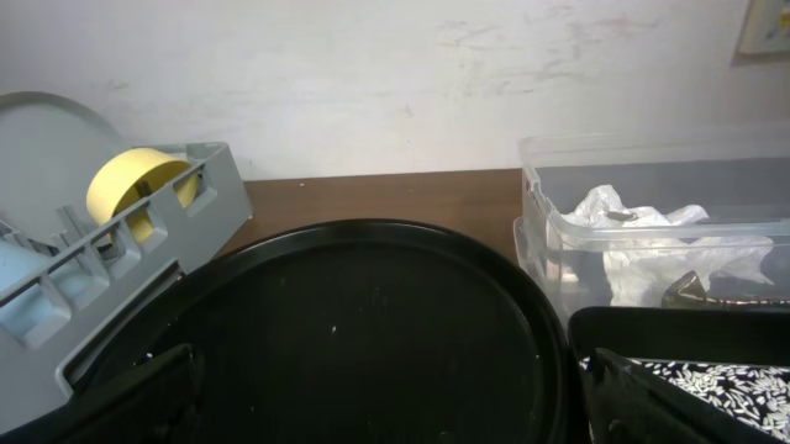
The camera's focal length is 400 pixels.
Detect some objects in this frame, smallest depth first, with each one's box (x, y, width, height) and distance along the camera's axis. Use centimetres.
- gray plastic dish rack: [0, 143, 252, 291]; 28.0 cm
- white crumpled tissue: [563, 185, 210, 122]; 29.6 cm
- black round tray: [85, 220, 483, 223]; 33.6 cm
- yellow cup: [86, 148, 113, 95]; 39.0 cm
- clear plastic container: [515, 125, 275, 199]; 42.3 cm
- gray round plate: [0, 92, 128, 152]; 45.8 cm

